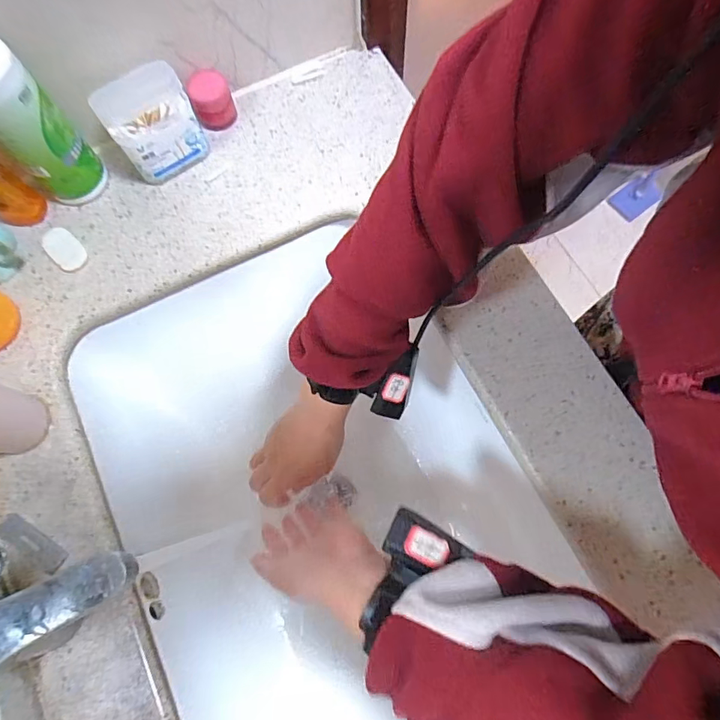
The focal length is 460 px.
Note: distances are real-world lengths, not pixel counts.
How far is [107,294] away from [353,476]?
34.7 centimetres

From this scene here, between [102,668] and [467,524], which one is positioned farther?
[467,524]

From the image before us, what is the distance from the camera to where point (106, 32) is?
460mm

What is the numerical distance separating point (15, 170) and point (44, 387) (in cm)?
24.7

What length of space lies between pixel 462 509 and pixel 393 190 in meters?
0.381

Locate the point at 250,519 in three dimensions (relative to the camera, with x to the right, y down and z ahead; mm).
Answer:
(-131, 192, 549)

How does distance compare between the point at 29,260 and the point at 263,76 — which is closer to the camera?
the point at 29,260

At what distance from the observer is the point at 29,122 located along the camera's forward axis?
43.2 cm

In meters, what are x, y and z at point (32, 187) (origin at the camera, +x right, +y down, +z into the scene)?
(-0.371, -0.196, 0.524)

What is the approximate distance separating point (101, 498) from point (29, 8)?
1.492 ft

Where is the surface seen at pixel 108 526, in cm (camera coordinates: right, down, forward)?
(-23.5, 15.6, 43.2)

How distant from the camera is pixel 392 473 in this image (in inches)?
21.95

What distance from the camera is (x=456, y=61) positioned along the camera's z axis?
253 mm

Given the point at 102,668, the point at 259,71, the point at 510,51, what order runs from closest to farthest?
1. the point at 510,51
2. the point at 102,668
3. the point at 259,71

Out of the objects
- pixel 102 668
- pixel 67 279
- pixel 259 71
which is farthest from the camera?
pixel 259 71

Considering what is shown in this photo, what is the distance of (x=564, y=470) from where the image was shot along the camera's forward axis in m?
0.424

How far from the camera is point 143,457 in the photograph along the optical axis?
52.9 cm

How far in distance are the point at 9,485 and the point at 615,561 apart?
568 mm

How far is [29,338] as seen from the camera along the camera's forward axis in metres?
0.488

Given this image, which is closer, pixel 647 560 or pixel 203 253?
pixel 647 560

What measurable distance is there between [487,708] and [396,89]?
62.7 cm

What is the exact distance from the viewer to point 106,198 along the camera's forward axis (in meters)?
0.536

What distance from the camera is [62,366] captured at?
0.481m
